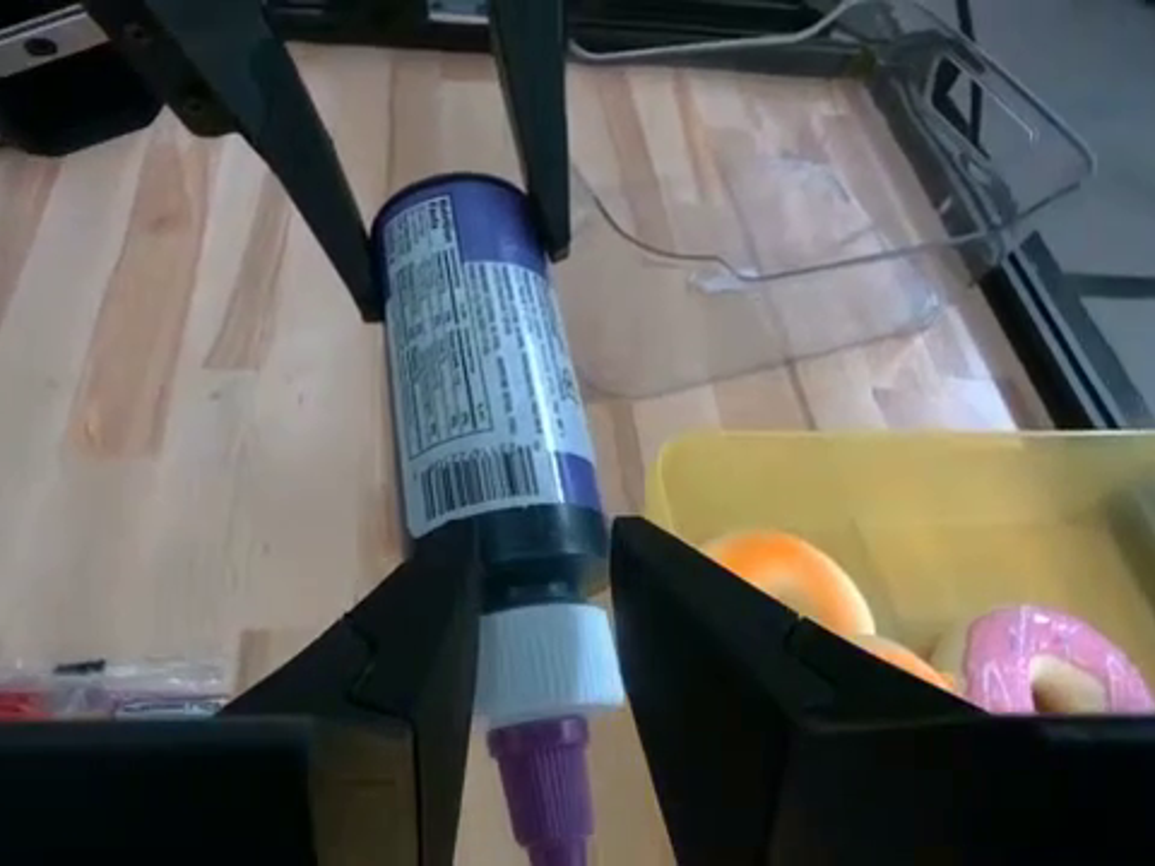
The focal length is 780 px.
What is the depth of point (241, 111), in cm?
14.1
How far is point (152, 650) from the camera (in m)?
0.299
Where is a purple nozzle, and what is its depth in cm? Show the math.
Pixel: (535, 746)
Opposite edges: (506, 795), (588, 790)
Span in pixels = √((588 - 506)² + (795 - 790)²) = 82 px
True span ≈ 1.1 cm
Depth = focal length × true span / span in pixels = 780 × 1.1 / 82 = 10.5 cm
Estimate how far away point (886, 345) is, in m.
0.430
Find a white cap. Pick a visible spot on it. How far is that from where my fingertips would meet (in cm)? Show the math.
Where the fingertips would meet: pixel (565, 561), depth ≈ 10.9 cm
White cap: pixel (547, 677), depth ≈ 10.4 cm
Forward = object depth - fingertip depth = 10.4 - 10.9 = -0.5 cm
Right of the fingertips ≈ -0.3 cm
Down from the fingertips ≈ 1.5 cm
Straight-line distance = √(forward² + right² + down²) = √((-0.5)² + (-0.3)² + 1.5²) = 1.6 cm
